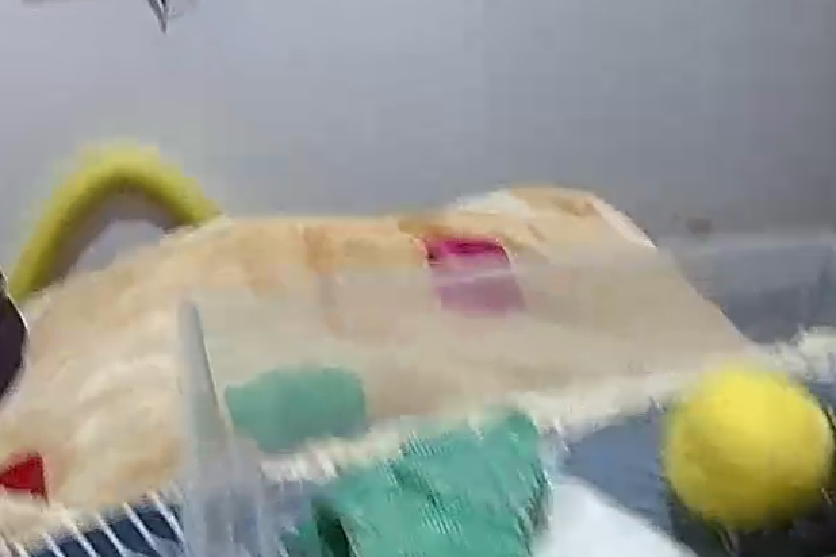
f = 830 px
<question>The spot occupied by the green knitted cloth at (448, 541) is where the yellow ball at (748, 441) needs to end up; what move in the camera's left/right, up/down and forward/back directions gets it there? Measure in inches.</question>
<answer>3.1 inches to the left, then 0.9 inches down, then 1.2 inches back</answer>
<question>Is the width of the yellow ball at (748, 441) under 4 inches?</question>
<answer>yes</answer>
